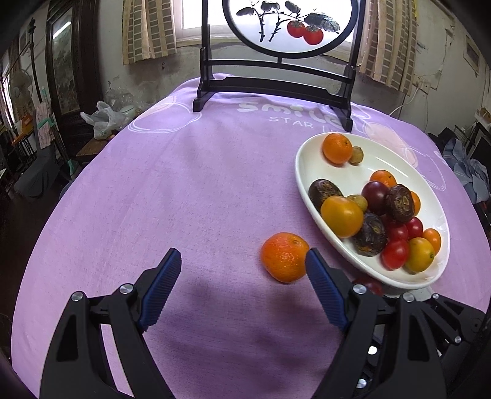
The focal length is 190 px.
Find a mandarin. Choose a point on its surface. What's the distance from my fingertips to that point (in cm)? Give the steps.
Where the fingertips would meet: at (242, 251), depth: about 13.1 cm
Mandarin: at (285, 257), depth: about 13.5 cm
Ahead = object depth - fingertip depth = 13.5 - 13.1 = 0.4 cm
Right of the fingertips: about 3.2 cm
Down from the fingertips: about 0.6 cm
Total distance = sqrt(ahead^2 + right^2 + down^2) = sqrt(0.4^2 + 3.2^2 + 0.6^2) = 3.3 cm
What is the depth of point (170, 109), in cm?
35.5
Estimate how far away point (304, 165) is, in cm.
21.8
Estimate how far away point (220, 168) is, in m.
0.235
